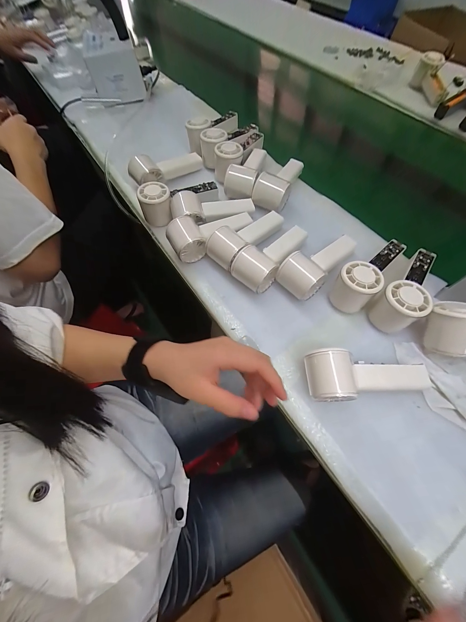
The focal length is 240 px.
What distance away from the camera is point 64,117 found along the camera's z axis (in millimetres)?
691

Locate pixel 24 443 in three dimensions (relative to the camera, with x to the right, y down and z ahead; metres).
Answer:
(-0.135, 0.086, 0.157)

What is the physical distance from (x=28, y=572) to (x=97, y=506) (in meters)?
0.07

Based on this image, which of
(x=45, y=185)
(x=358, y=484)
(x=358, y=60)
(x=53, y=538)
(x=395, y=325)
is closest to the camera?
(x=53, y=538)

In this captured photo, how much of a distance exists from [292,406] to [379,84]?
2.963 feet

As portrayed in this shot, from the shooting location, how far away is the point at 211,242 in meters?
0.40

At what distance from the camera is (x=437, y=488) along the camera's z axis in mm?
273

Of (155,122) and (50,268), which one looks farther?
(155,122)

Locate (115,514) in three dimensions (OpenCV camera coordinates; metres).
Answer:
(-0.107, 0.185, 0.220)

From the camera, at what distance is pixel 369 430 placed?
304mm

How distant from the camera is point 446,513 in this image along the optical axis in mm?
262

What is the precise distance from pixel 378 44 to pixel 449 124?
45.1 cm

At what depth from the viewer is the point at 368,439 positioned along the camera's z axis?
300mm

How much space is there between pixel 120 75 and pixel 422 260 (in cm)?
81.7

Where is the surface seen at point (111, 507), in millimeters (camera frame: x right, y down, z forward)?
(-110, 178, 220)

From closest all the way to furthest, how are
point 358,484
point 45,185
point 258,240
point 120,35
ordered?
1. point 358,484
2. point 258,240
3. point 45,185
4. point 120,35

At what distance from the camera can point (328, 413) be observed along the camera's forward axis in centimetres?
31.1

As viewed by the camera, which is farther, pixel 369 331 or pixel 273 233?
pixel 273 233

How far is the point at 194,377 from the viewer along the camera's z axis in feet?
0.76

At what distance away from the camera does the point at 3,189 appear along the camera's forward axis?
36.0 centimetres

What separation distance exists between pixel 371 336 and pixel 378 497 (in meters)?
0.20

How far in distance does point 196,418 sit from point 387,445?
264mm

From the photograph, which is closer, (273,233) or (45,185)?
(273,233)
